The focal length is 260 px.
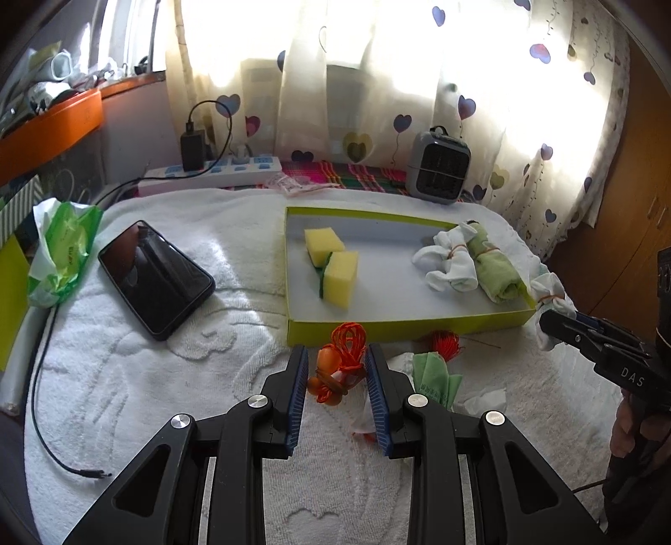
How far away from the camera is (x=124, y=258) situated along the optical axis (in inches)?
8.03

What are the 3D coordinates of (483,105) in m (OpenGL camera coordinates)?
(0.353, 0.427, -0.425)

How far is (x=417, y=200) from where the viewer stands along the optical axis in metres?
0.43

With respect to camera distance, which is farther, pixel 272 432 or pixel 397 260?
pixel 397 260

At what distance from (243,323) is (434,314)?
0.575 feet

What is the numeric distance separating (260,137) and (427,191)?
33.6 cm

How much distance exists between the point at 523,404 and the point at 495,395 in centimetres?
6.2

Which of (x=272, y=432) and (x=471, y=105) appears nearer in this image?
(x=272, y=432)

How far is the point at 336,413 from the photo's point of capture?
16.5 centimetres

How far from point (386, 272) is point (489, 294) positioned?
0.13 m

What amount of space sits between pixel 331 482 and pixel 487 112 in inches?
28.02

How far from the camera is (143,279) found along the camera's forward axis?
7.64 inches

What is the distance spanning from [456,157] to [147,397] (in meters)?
0.53

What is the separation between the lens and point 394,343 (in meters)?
0.21

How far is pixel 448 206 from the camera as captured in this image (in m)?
0.45

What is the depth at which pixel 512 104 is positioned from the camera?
0.41m

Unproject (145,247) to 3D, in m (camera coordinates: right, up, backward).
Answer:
(-0.199, 0.040, -0.217)

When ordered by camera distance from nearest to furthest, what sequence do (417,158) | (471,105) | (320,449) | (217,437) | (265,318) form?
(217,437)
(320,449)
(265,318)
(417,158)
(471,105)

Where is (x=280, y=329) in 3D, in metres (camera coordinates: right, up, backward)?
(-0.043, -0.036, -0.203)

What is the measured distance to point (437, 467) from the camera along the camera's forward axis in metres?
0.05

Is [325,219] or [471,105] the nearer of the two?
[325,219]

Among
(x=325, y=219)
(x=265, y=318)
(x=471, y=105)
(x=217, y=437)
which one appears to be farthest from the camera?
(x=471, y=105)

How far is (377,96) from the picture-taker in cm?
40.1
